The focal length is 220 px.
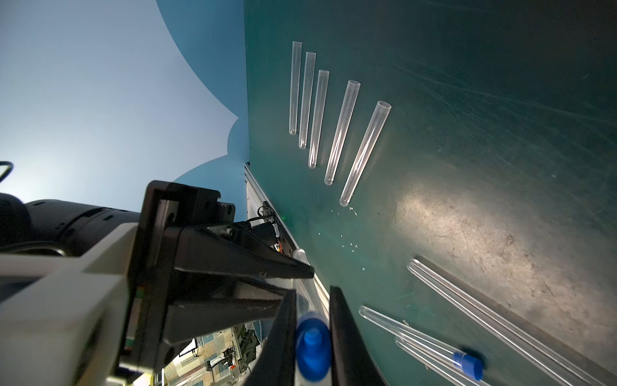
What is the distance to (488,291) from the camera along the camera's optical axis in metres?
0.182

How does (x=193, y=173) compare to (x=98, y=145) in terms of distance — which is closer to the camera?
(x=98, y=145)

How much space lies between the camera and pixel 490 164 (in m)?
0.166

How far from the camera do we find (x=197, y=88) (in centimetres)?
60.0

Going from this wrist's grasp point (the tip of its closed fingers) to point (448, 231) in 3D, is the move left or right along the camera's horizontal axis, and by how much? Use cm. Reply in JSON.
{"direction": "right", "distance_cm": 12.5}

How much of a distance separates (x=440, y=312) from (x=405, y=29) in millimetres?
266

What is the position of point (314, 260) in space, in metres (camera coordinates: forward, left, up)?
(0.448, -0.010, -0.154)

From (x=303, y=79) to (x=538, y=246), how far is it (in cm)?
34.3

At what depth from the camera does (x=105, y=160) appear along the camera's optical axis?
0.592 meters

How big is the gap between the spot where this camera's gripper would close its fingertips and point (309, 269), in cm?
4.5

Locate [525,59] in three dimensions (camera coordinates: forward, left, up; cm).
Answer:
(14.1, -14.2, 7.3)

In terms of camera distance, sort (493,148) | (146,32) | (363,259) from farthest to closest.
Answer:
(146,32), (363,259), (493,148)

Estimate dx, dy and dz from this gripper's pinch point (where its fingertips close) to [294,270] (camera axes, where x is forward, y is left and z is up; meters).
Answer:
(0.039, 0.014, -0.001)

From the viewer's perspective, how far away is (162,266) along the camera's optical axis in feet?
0.391

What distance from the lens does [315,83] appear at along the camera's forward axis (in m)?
0.341

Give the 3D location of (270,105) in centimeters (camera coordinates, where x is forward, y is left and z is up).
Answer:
(51.0, 9.1, 16.3)

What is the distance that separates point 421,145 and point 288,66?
0.987 ft

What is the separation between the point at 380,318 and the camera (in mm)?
302

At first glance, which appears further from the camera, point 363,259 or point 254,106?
point 254,106

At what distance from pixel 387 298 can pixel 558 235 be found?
19.3 cm

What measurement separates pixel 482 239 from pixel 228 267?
0.652 ft

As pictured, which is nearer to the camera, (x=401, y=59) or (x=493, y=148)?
(x=493, y=148)

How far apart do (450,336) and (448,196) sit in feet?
0.448

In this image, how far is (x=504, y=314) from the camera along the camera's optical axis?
6.92 inches

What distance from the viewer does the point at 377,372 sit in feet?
0.197

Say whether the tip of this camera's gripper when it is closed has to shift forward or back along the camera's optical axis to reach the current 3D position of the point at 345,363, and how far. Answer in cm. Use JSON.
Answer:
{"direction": "back", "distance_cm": 3.2}

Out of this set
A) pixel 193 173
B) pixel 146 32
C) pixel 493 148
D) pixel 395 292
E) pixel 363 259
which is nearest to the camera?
pixel 493 148
